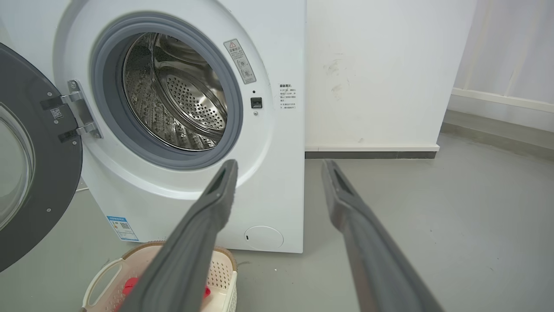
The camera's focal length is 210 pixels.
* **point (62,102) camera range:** 44.7 centimetres.
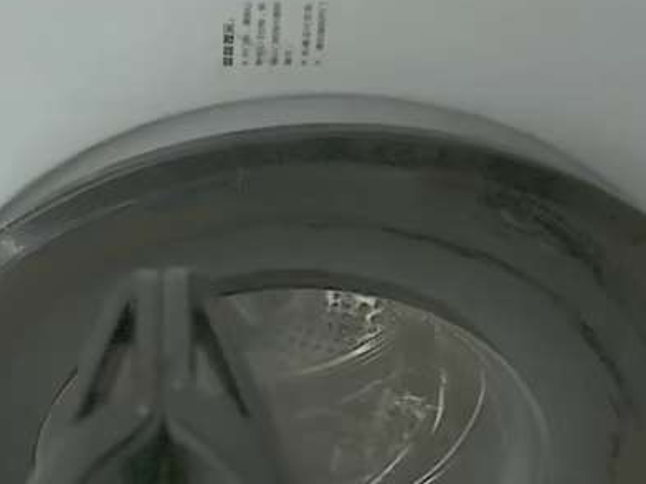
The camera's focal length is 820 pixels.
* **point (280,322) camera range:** 50.2 centimetres.
